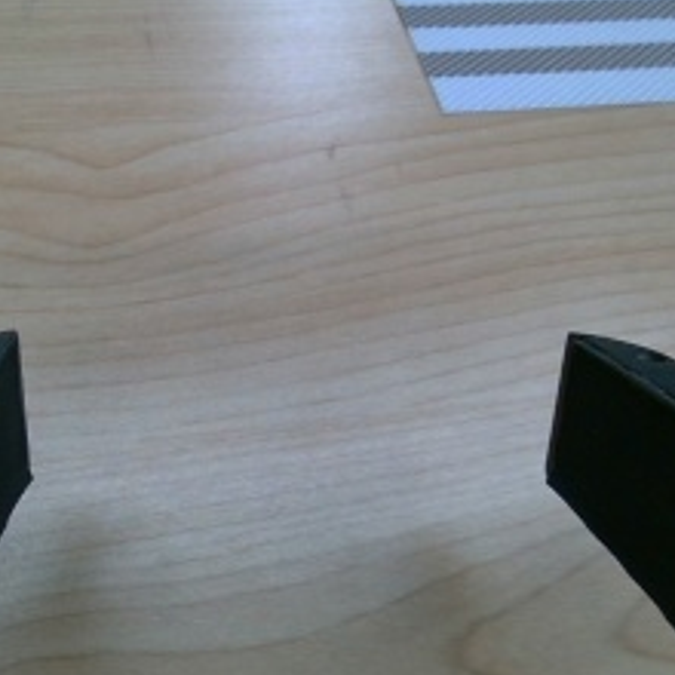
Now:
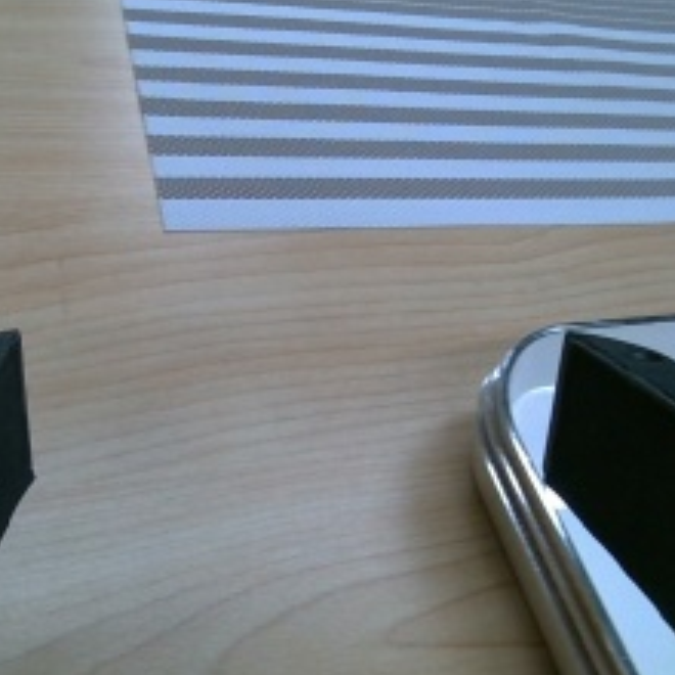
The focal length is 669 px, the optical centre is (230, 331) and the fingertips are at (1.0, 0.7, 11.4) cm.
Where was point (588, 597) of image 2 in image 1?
out of view
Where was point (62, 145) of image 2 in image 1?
[306, 22]
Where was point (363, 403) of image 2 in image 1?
out of view
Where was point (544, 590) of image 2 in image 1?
out of view
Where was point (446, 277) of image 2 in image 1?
out of view
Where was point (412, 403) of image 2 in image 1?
out of view
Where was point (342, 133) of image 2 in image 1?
out of view
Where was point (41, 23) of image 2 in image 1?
out of view
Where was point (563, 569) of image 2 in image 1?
out of view
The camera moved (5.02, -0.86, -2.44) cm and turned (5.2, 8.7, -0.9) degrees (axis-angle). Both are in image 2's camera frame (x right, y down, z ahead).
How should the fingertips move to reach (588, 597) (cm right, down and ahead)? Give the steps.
Match in image 1: out of view, so can't triangulate
Depth by eye ≈ 13.1 cm
Right of the camera = (x − centre x) × depth / focal length = (588 − 230) × 13.1 / 669 = 7.0 cm
Down from the camera = (y − centre y) × depth / focal length = (597 − 331) × 13.1 / 669 = 5.2 cm
From the fingertips = (right, down, depth) − fingertips = (7.0, 5.2, 13.1) − (1.0, 0.7, 11.4) = (6.0, 4.5, 1.7) cm
Would the fingertips close on that exact spot? no
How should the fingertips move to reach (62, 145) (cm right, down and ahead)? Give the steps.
Match in image 1: (306, 22)
Lens distortion: small
Corrected for the turn = (306, 22) rotated by (-5.2, -8.7, 0.9) degrees = (207, 95)
Disparity in x = 207 − 62 = 145 px
Pixels from centre = 207 − 230 = -23 px
Depth = (focal length × move right − pixels from centre × move ahead) / disparity = (669 × 5.02 − (-23) × (-2.44)) / 145 = (3358.38 − 56.12) / 145 = 3302.26 / 145 = 22.8 cm
Right of the camera = (x − centre x) × depth / focal length = (62 − 230) × 22.8 / 669 = -5.7 cm
Down from the camera = (y − centre y) × depth / focal length = (145 − 331) × 22.8 / 669 = -6.3 cm
From the fingertips = (right, down, depth) − fingertips = (-5.7, -6.3, 22.8) − (1.0, 0.7, 11.4) = (-6.7, -7.0, 11.4) cm
Would the fingertips close on that exact spot? no
